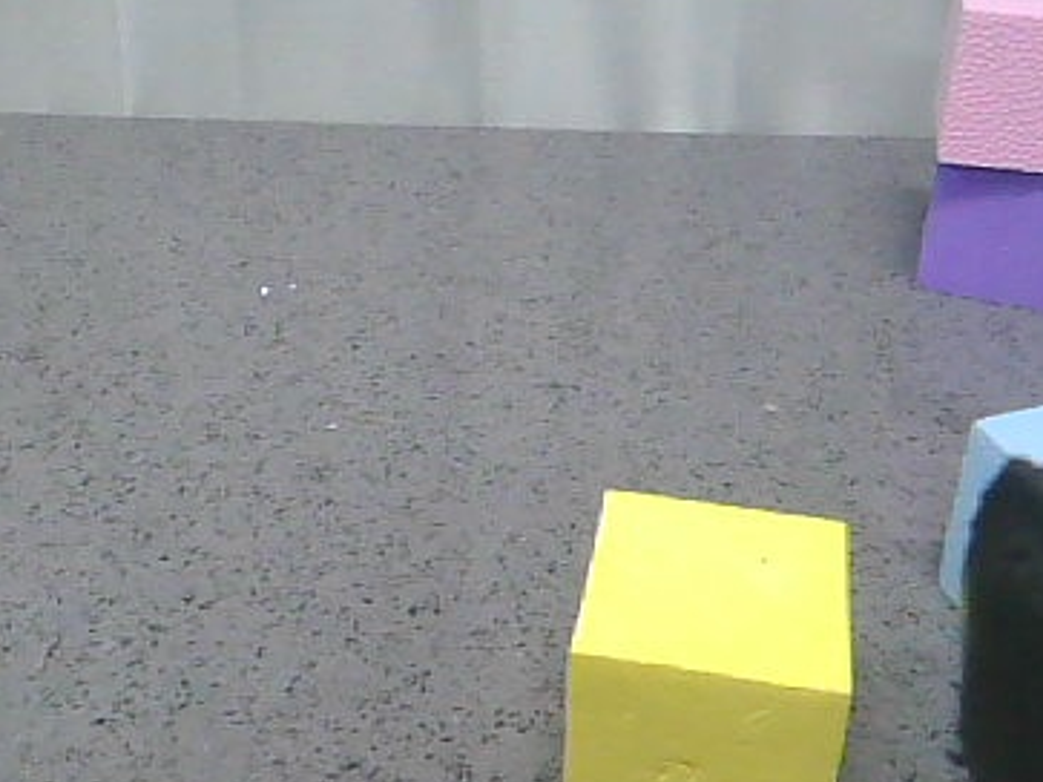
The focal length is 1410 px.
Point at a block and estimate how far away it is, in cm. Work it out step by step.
Location: (711, 662)
Edge pixels: (570, 666), (849, 709)
Apparent size = √((849 - 570)² + (709 - 666)²) = 282 px
True size ≈ 5.9 cm
Distance = focal length × true size / apparent size = 1410 × 5.9 / 282 = 29.5 cm
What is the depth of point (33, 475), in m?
0.46
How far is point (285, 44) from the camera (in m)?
0.71
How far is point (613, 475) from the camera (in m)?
0.46
